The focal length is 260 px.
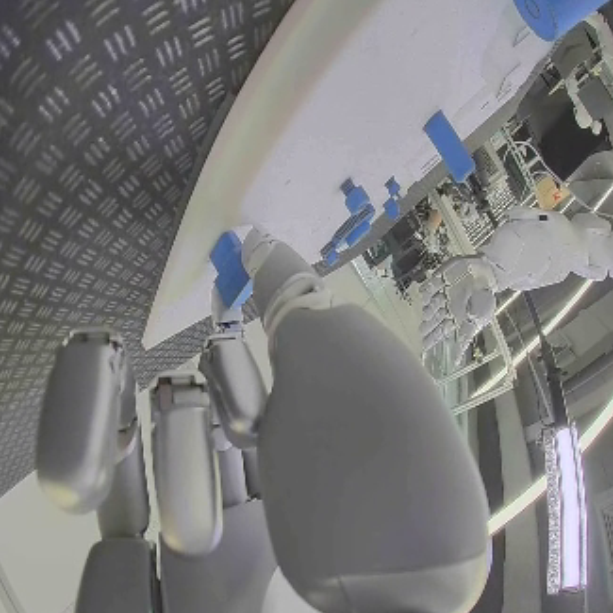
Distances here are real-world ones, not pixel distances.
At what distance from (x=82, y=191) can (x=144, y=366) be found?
0.19 m

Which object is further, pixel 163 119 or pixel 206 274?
pixel 206 274

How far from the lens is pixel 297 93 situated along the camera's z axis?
67 mm

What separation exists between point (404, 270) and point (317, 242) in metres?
1.81

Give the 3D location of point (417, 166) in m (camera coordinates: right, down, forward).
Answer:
(0.126, -0.129, 0.263)

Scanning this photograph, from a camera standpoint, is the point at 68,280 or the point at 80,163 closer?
the point at 80,163

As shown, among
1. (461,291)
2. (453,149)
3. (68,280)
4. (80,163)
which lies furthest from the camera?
(461,291)

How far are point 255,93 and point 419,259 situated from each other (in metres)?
1.98

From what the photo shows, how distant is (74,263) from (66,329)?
0.127ft

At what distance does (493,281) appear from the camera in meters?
0.37

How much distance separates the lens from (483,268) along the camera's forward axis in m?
0.37

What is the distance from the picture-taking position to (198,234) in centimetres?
10.7

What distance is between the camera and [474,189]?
72.3 centimetres

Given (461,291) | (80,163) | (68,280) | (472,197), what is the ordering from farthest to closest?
(472,197) → (461,291) → (68,280) → (80,163)

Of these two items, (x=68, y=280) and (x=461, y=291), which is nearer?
(x=68, y=280)

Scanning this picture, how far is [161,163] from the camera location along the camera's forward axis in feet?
0.23

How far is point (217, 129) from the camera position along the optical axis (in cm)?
7.6

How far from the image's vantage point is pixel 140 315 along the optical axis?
134 millimetres

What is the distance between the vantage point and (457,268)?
398mm

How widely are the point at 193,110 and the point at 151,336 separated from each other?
13.2 cm

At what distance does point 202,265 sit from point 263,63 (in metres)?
0.09

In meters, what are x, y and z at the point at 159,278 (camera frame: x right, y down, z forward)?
(-0.078, -0.014, 0.121)

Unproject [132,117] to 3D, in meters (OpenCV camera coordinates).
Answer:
(-0.044, -0.041, 0.051)
